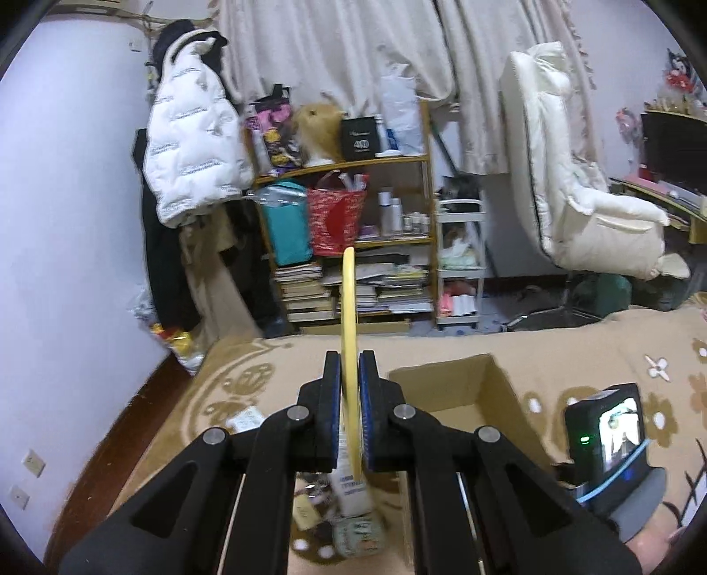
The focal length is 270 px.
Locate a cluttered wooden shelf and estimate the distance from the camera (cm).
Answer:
(349, 164), 93.9 cm

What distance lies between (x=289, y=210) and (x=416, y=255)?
57.2 cm

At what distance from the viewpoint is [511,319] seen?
44.78 inches

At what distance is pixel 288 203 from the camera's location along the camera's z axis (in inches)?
37.88

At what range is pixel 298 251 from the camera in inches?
41.84

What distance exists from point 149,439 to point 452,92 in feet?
6.57

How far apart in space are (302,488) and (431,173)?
39.39 inches

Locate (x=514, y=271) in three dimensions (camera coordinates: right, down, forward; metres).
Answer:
(0.921, -0.098, 1.328)

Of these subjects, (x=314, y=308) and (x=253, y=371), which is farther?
(x=314, y=308)

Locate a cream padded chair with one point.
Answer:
(575, 177)

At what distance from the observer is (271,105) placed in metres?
0.82

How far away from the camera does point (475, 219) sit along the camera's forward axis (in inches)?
37.49

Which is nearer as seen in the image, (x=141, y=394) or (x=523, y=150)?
(x=523, y=150)

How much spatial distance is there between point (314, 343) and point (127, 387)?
100.2cm

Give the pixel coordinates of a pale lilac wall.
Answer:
[66, 221]

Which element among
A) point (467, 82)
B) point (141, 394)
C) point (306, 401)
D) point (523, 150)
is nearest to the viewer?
point (306, 401)

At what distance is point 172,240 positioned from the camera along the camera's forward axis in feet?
2.87

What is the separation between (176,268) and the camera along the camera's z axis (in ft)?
2.97

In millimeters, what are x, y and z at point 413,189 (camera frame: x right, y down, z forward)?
(297, -459, 1180)

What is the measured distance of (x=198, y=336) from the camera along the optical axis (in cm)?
105.7
